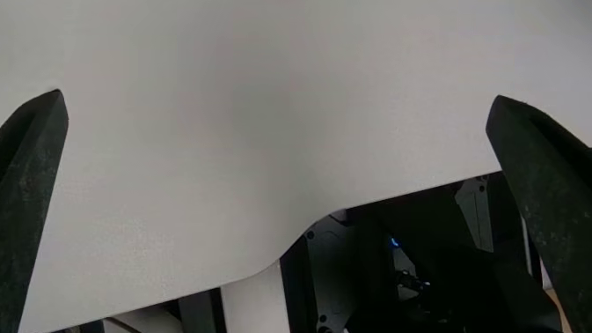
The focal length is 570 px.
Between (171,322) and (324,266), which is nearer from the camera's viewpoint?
(171,322)

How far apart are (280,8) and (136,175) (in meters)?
0.115

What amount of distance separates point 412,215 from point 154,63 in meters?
0.255

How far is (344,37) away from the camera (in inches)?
12.54

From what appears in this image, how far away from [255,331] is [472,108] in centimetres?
21.3

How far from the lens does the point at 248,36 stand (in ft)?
0.957

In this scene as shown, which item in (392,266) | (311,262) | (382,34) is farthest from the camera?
(392,266)

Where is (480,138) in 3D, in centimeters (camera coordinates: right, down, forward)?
(11.5, -1.8, 37.1)

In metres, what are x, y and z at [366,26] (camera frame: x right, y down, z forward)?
(0.039, -0.079, 0.324)

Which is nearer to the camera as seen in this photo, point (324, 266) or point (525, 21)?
point (525, 21)

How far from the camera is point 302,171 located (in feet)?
1.031

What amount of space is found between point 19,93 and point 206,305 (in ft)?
0.686

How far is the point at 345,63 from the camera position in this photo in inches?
12.60

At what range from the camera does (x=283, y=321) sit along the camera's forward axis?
1.400 feet

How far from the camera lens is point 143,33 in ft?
0.873

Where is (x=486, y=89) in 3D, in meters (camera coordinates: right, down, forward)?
(0.118, -0.049, 0.370)

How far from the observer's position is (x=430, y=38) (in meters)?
0.346

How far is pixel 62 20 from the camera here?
0.248m

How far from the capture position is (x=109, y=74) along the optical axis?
10.26 inches

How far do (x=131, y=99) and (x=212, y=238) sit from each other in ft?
0.271

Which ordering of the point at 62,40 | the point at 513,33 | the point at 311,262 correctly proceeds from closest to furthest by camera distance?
the point at 62,40, the point at 513,33, the point at 311,262

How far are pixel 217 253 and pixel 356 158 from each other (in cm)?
9.6

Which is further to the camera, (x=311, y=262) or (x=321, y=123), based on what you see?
(x=311, y=262)
